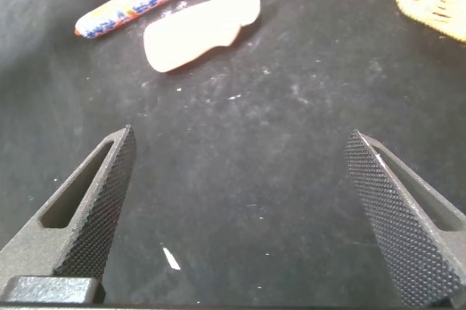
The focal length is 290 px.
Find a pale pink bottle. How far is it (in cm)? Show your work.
Location: (194, 29)
Edges: (145, 53), (260, 4)
Size in pixels = sqrt((260 - 145)^2 + (53 - 4)^2) = 125 px
True size ≈ 12.1 cm
Depth = focal length * true size / size in pixels = 290 * 12.1 / 125 = 28.1 cm
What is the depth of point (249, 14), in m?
0.267
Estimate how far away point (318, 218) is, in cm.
20.3
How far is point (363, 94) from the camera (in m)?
0.220
